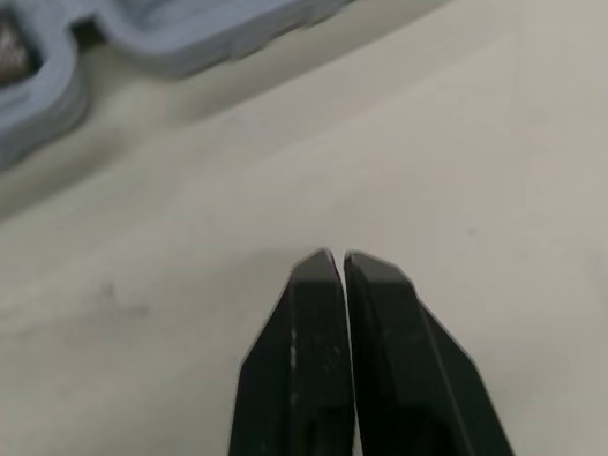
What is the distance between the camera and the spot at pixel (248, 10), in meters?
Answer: About 0.120m.
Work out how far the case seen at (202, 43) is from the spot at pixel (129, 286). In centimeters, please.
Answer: About 6.7cm.
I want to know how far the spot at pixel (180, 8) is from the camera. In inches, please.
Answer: About 4.8in.
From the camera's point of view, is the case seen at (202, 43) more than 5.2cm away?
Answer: Yes.
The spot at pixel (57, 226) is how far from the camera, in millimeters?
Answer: About 118mm.
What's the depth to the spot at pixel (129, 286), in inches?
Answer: About 4.6in.
